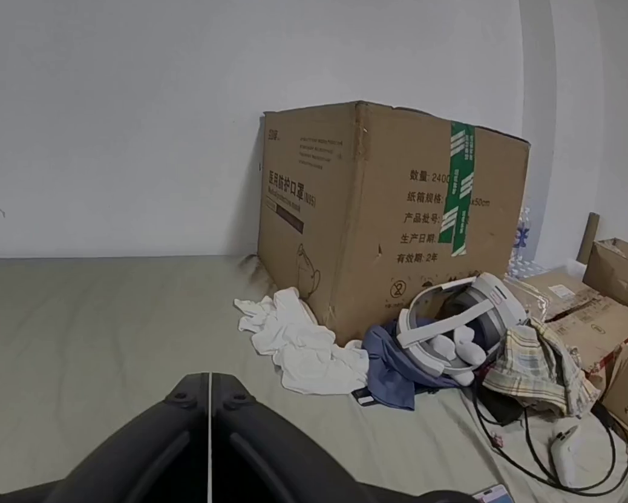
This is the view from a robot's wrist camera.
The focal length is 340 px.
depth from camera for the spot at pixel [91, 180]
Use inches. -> 36.2 in
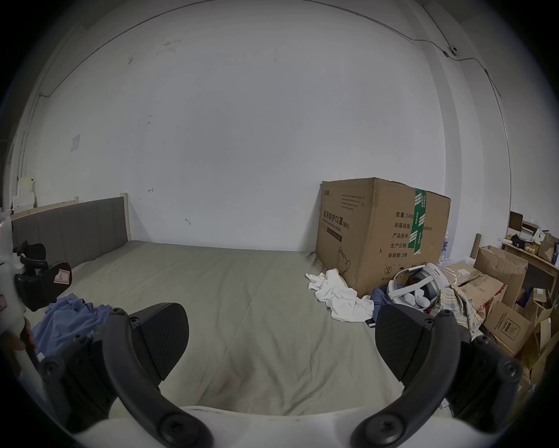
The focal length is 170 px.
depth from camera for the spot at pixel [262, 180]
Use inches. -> 43.1 in
